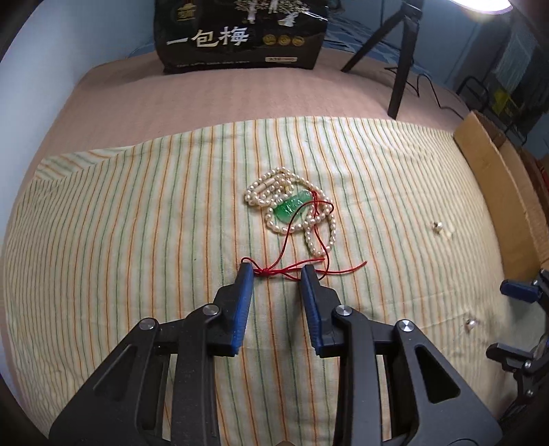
Point to a striped cloth. Answer: column 137, row 223
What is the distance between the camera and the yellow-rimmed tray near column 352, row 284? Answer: I can't see the yellow-rimmed tray here.
